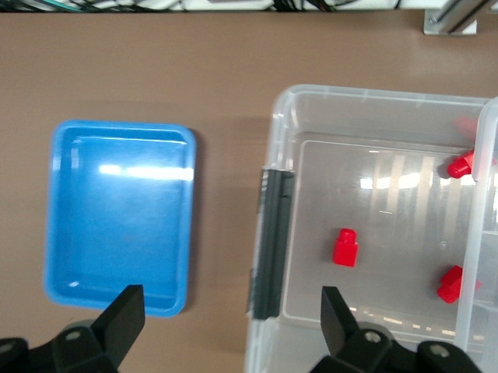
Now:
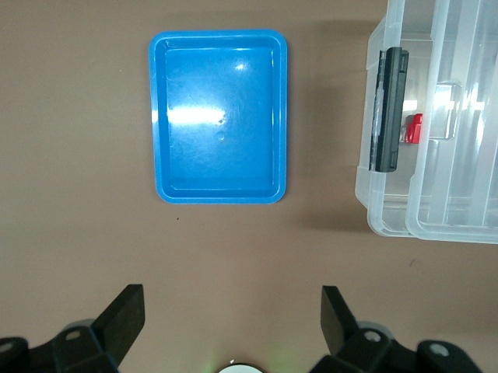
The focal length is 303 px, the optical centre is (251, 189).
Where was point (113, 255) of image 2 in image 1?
out of view
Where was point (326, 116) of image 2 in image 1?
[240, 220]
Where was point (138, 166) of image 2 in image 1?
[34, 256]
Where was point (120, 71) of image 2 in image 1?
[28, 155]
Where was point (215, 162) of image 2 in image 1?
[115, 260]
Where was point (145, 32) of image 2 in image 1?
[58, 117]
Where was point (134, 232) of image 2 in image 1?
[19, 331]
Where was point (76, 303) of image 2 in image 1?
out of view
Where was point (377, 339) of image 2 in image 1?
on the gripper
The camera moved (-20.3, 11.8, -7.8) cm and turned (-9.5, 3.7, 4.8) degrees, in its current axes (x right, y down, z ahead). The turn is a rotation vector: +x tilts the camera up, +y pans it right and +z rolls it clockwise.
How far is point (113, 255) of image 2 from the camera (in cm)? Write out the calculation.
Match in image 1: out of view, so can't triangulate
Estimated depth ~ 67.2 cm
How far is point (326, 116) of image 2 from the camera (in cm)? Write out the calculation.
Match in image 1: (240, 220)
Lens distortion: small
Corrected for the turn = (240, 220) rotated by (9.5, -3.7, -4.8) degrees = (221, 171)
Disparity in x = 221 - 326 = -105 px
Pixels from centre = 221 - 251 = -30 px
Depth = (focal length * move right - pixels from centre * move ahead) / disparity = (303 * (-20.3) - (-30) * (-7.8)) / (-105) = (-6150.9 - 234) / (-105) = -6384.9 / (-105) = 60.8 cm
